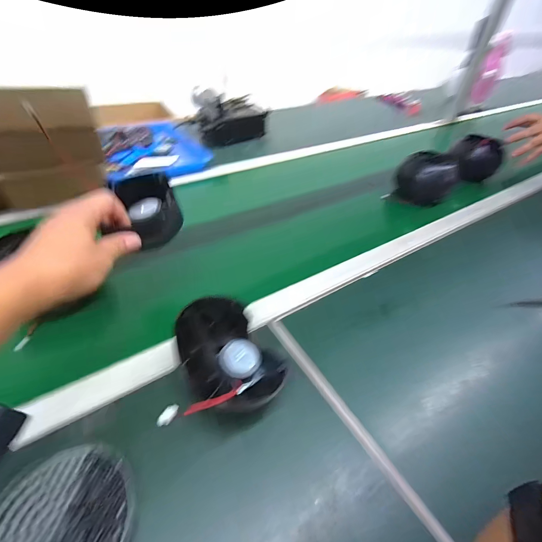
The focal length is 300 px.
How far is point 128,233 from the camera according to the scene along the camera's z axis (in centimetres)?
31.9

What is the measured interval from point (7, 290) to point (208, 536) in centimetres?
44.9

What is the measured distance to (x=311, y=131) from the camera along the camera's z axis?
5.634 ft

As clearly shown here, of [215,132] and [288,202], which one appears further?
[288,202]

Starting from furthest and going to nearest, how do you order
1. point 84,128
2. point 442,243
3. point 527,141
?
point 442,243 > point 527,141 > point 84,128

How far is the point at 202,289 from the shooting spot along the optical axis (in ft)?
3.721

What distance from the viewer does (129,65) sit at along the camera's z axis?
1.834 m

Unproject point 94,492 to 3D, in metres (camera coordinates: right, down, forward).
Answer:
(-0.155, 0.194, 0.263)

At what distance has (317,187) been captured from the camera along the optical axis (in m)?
0.960

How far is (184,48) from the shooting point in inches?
82.92

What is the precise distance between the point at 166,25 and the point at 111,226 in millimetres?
2440

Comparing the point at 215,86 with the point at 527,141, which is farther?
the point at 215,86

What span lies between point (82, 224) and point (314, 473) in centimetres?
48.1

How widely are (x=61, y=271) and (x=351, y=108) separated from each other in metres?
1.638

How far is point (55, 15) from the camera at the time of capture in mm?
1599

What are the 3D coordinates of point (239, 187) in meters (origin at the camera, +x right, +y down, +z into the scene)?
(-0.111, -0.295, 1.062)

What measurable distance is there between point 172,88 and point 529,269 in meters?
2.195

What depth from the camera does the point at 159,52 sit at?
202.1 cm

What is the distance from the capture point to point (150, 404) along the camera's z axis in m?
0.330

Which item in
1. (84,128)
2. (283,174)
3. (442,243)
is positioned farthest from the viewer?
(442,243)

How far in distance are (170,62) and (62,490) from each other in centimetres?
247.4

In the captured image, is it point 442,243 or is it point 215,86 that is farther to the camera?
point 215,86

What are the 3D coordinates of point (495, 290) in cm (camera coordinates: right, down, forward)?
(75.1, 6.5, 100.4)
